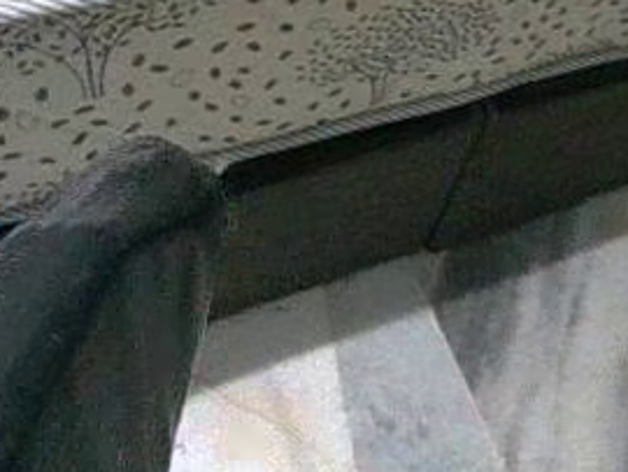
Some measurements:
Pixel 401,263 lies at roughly 0.750 metres from the camera.
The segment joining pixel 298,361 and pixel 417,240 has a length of 0.127 metres.
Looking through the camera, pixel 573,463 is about 0.696 metres away.
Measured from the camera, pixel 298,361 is 0.696 metres away.
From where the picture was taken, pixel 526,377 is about 0.722 metres away.
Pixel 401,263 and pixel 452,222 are 0.059 metres apart.
